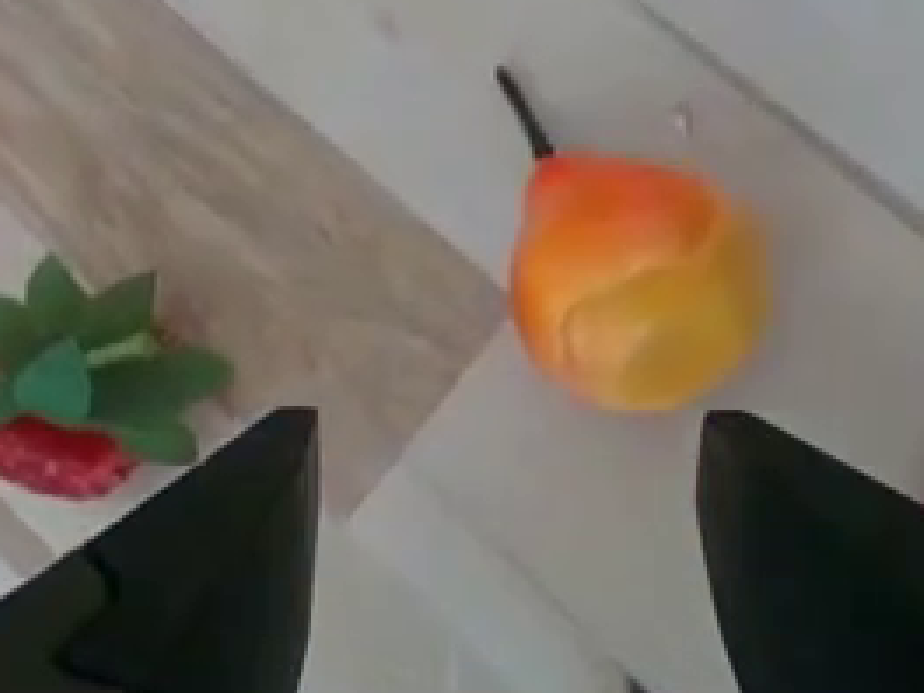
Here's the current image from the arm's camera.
Question: If a cloth is pulled across the picture starting from the right edge, which gets covered first: the strawberry @ [61, 404] or the orange-yellow fruit @ [631, 281]?
Answer: the orange-yellow fruit

Question: In pixel coordinates with the origin at the top-left and y increasing downward, which has the larger y value: the orange-yellow fruit @ [631, 281] or the strawberry @ [61, 404]?
Answer: the strawberry

Question: Would the strawberry @ [61, 404] mostly fit inside a crop of the image's right half?
Answer: no

